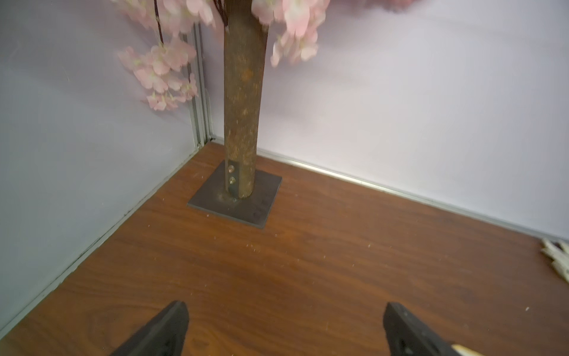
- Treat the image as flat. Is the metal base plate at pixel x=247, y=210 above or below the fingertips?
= above
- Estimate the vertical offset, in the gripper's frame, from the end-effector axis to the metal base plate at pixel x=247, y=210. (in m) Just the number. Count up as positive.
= -0.106
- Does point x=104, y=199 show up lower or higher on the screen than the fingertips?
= higher
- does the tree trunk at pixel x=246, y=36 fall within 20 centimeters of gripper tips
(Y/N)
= N
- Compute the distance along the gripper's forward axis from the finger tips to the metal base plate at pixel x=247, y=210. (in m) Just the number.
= 0.246
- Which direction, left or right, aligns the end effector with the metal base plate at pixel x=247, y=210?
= left
